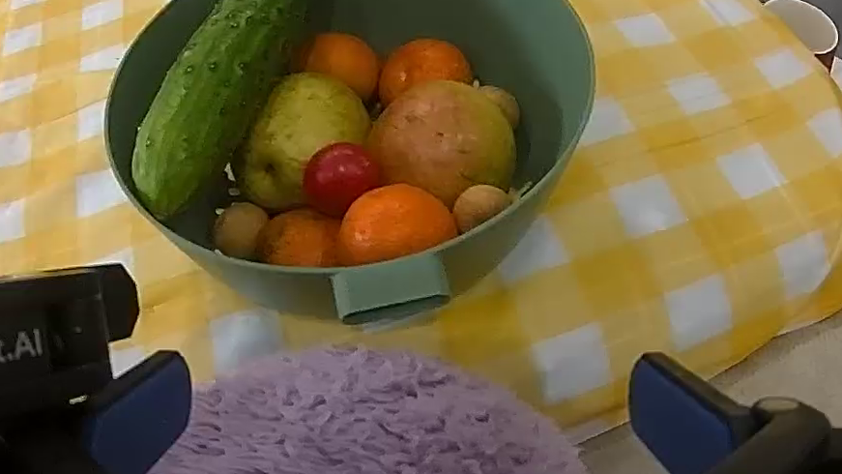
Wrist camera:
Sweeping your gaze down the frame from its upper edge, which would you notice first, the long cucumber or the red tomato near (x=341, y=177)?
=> The long cucumber.
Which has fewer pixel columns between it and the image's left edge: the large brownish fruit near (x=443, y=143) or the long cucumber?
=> The long cucumber.
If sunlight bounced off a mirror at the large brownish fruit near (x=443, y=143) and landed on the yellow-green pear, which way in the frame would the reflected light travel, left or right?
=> Left.
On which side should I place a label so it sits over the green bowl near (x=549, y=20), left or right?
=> Right.
